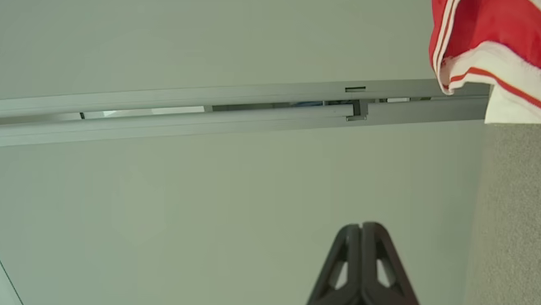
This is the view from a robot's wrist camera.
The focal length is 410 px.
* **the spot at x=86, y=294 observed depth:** 79.6 cm
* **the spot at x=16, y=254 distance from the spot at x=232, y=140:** 44.9 cm
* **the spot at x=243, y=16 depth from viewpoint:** 62.5 cm
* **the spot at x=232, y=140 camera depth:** 67.5 cm
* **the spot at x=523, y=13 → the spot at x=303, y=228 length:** 58.0 cm
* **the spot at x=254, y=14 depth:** 62.1 cm
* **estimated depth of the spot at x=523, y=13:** 15.5 cm
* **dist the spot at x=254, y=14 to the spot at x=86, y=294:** 58.7 cm
